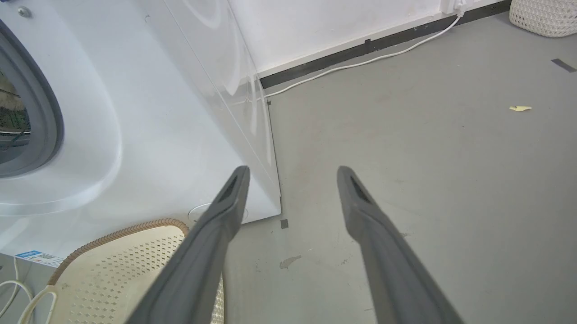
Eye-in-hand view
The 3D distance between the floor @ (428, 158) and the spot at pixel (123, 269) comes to 0.71 meters.
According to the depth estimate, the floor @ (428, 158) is 0.49 meters from the camera.
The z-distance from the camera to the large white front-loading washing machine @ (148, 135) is 0.26 meters.
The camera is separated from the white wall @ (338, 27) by 0.71 meters.
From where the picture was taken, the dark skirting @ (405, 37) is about 0.74 meters away.
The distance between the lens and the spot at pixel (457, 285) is 0.34 meters.
